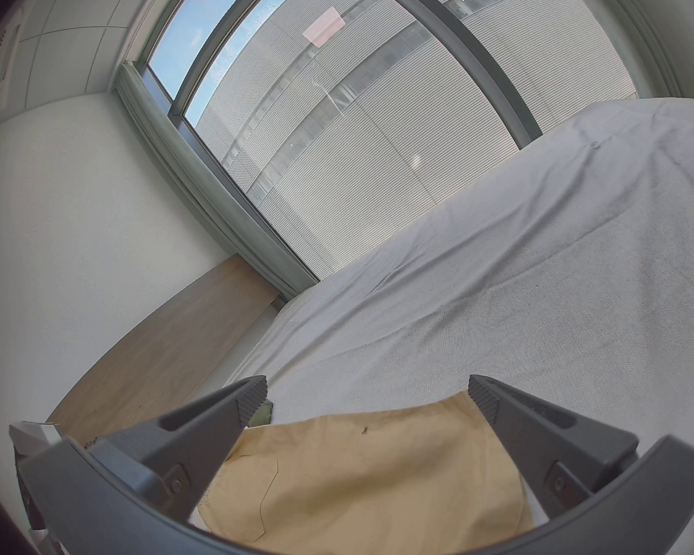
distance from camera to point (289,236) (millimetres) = 1359
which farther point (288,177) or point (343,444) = point (288,177)
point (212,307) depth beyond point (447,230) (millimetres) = 524
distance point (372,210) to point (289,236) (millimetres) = 568
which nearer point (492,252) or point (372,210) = point (492,252)
